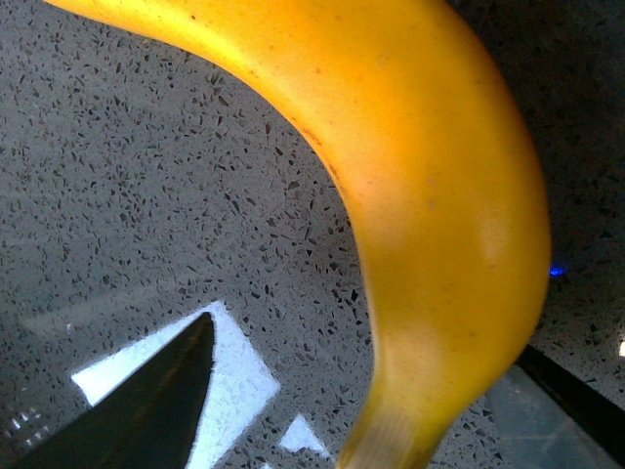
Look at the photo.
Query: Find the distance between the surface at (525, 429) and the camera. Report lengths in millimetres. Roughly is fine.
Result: 80 millimetres
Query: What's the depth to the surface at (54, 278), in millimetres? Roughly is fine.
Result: 151 millimetres
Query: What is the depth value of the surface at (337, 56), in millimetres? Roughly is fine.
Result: 62 millimetres
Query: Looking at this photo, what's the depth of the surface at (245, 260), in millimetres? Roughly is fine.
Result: 123 millimetres
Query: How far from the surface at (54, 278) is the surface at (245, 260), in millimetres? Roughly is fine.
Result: 85 millimetres
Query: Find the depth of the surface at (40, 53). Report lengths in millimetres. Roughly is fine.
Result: 140 millimetres
